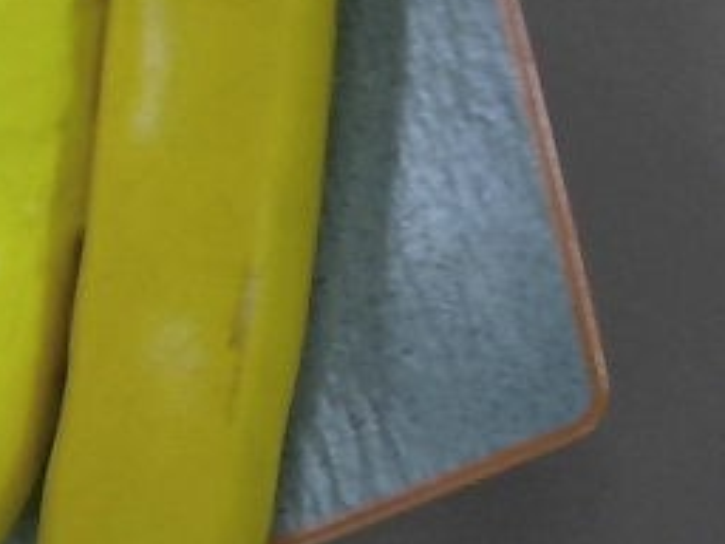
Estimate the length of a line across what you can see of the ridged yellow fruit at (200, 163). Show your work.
Real span: about 3.6 cm
Endpoints: (98, 152), (320, 178)
Apparent span = sqrt((320 - 98)^2 + (178 - 152)^2) = 224 px
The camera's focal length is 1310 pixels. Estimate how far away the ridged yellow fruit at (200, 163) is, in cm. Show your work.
Distance = focal length * real span / apparent span = 1310 * 3.6 / 224 = 21.1 cm
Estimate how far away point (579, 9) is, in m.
0.30
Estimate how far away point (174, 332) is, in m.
0.20
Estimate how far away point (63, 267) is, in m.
0.21
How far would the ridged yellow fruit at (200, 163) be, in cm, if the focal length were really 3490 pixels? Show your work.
Distance = focal length * real span / apparent span = 3490 * 3.6 / 224 = 56.1 cm
